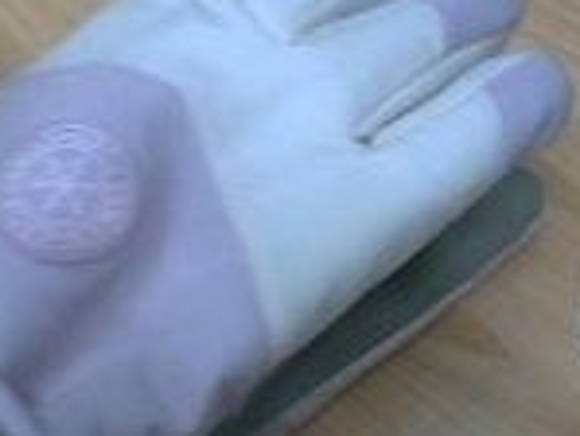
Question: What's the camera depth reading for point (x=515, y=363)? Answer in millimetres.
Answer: Its depth is about 226 millimeters.

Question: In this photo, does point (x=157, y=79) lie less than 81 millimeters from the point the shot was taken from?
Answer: no

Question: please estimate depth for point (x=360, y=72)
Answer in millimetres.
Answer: Looks like 188 millimeters.

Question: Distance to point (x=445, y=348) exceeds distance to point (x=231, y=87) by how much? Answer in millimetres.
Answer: The gap is 46 millimeters.

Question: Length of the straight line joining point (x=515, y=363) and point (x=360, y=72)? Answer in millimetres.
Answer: Somewhere around 89 millimeters.

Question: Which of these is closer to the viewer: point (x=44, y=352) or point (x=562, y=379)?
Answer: Pretty sure it's point (x=44, y=352).

